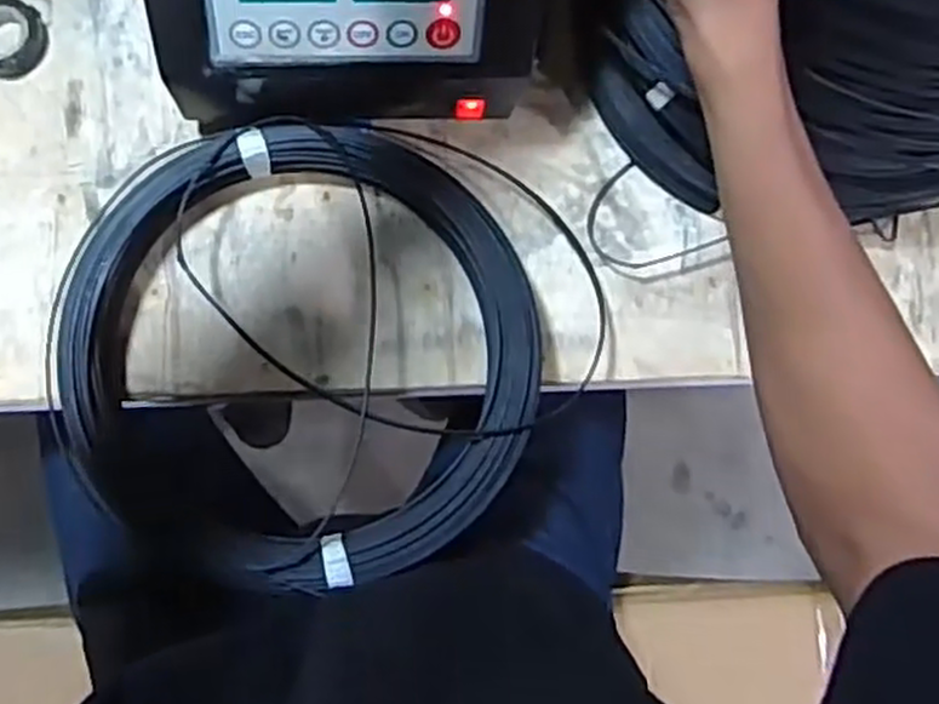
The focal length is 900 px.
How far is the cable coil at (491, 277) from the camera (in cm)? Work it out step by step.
Edges: (47, 363), (544, 363)
Actual size ≈ 32.0 cm
Size in pixels = 544 - 47 = 497 px
Distance = focal length * actual size / size in pixels = 900 * 32.0 / 497 = 57.9 cm
